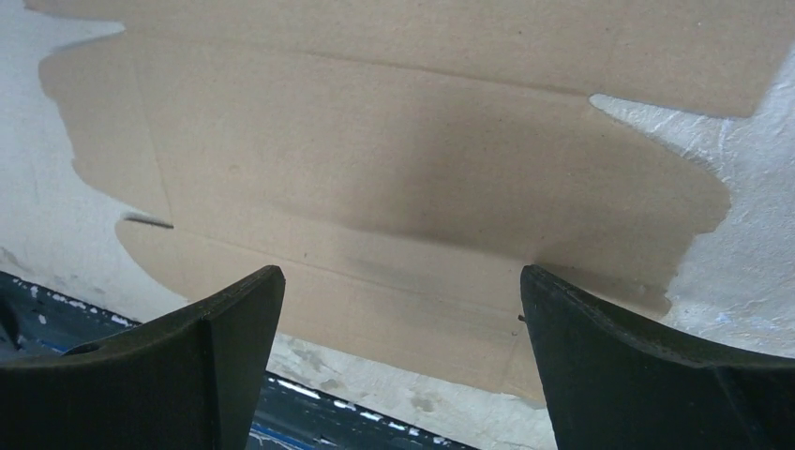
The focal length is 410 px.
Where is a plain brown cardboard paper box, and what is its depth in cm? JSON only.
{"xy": [343, 138], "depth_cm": 15.5}
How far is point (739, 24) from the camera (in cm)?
10.4
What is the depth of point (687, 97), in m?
0.12
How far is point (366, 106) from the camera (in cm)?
14.6
